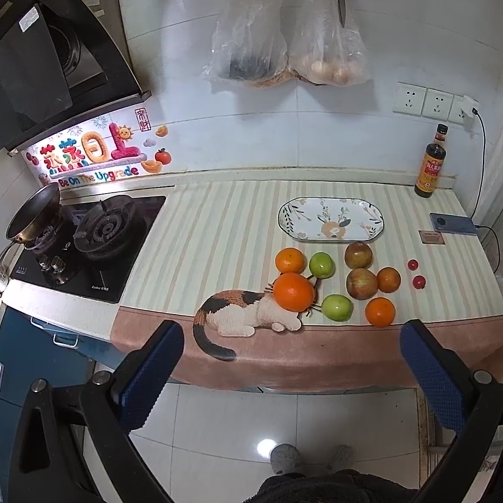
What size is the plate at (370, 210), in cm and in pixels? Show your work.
Real size: about 27.7 cm
Edge pixels: (278, 218), (384, 222)
Size in the image = sqrt((384 - 278)^2 + (222 - 218)^2) = 106 px
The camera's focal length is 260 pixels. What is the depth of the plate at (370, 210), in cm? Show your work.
Distance = focal length * real size / size in the image = 260 * 27.7 / 106 = 67.9 cm
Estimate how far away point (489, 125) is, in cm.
57.5
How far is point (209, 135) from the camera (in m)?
0.696
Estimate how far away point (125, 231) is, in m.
0.656
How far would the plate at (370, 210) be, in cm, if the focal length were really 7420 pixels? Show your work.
Distance = focal length * real size / size in the image = 7420 * 27.7 / 106 = 1939.0 cm
